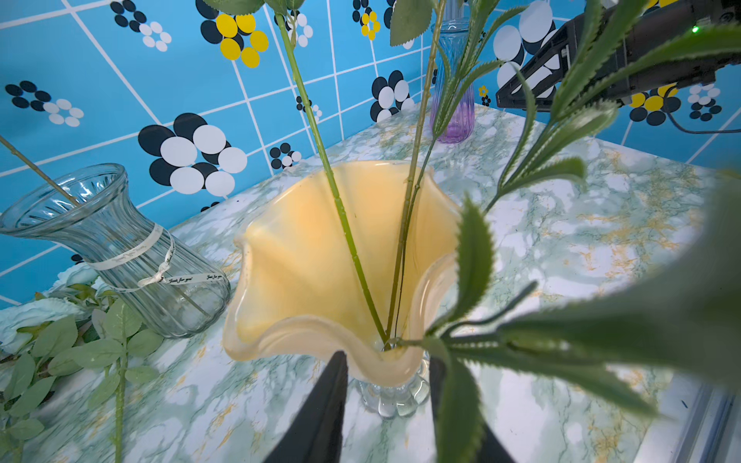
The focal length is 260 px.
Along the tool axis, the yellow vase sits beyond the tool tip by 9.9cm.
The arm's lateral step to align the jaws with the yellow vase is 5.9cm left.
